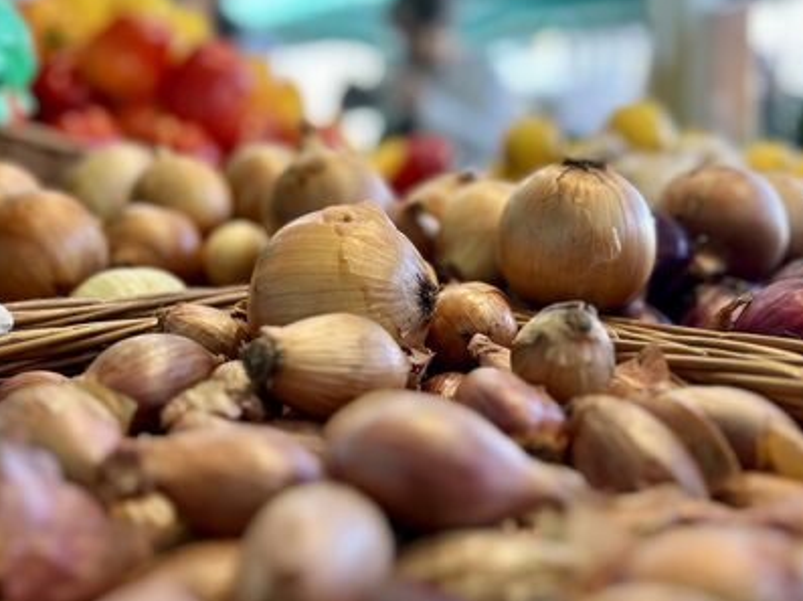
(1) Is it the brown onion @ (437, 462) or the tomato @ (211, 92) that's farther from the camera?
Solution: tomato
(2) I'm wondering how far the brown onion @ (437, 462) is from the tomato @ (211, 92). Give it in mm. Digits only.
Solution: 754
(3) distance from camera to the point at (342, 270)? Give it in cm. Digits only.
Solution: 62.1
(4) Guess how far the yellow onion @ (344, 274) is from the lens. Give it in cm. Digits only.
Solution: 62.1
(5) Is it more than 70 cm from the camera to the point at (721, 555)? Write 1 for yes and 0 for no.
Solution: 0
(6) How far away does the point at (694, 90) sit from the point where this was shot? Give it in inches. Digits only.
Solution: 57.7
